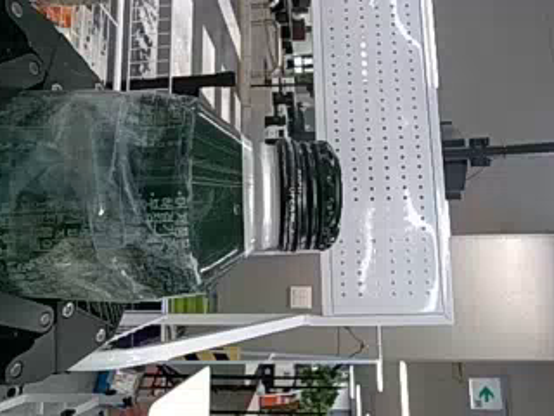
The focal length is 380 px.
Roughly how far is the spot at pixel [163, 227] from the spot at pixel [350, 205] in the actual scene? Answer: ~49.4 cm
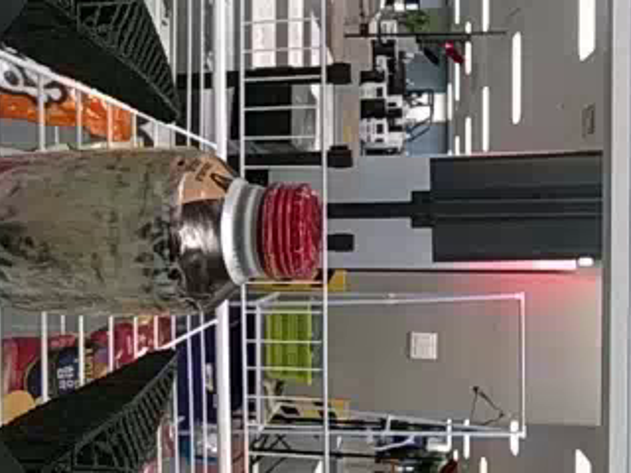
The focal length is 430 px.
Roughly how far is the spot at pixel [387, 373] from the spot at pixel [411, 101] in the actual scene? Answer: ~781.1 cm
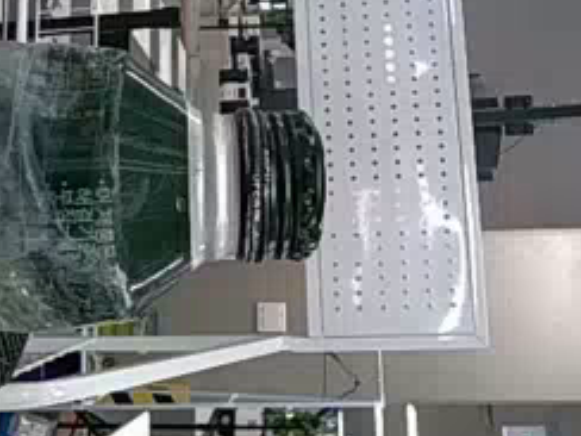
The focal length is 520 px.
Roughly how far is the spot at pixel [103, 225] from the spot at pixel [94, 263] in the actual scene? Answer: ~0.7 cm
